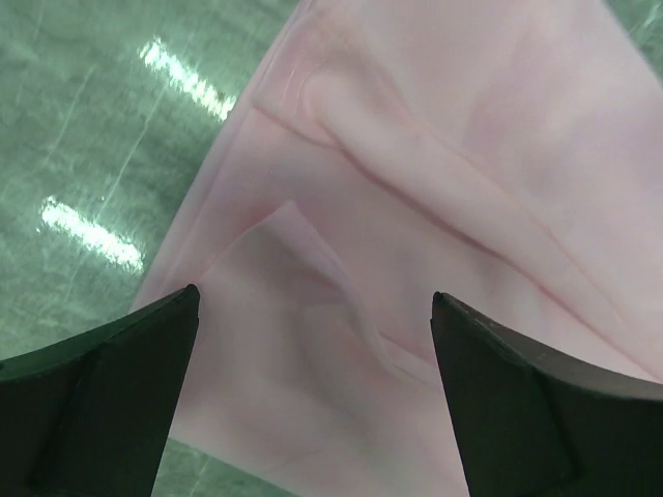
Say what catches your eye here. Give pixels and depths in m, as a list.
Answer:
- pink cloth [435,155]: 0.168 m

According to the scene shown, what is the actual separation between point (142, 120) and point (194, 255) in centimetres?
5.2

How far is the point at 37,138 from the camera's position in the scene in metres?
0.14

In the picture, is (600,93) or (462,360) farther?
(600,93)

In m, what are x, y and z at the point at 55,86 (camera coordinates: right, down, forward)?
(-0.093, -0.056, 0.135)

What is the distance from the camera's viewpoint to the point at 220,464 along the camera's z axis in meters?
0.18

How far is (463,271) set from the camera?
18.3 centimetres

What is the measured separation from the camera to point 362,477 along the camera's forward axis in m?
0.20

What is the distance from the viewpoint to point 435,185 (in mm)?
171

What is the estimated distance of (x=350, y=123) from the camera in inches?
6.23

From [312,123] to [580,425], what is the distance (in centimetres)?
12.9

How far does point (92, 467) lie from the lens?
85 mm

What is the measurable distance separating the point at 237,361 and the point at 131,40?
0.415 ft

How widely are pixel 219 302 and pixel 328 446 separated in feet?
0.29

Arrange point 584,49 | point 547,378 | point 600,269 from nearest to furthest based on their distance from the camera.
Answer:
point 547,378 → point 584,49 → point 600,269

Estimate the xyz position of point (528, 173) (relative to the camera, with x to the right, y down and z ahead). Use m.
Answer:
(0.088, -0.035, 0.179)

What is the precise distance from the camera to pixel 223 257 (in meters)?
0.16

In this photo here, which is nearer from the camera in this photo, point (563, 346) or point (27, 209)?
point (27, 209)
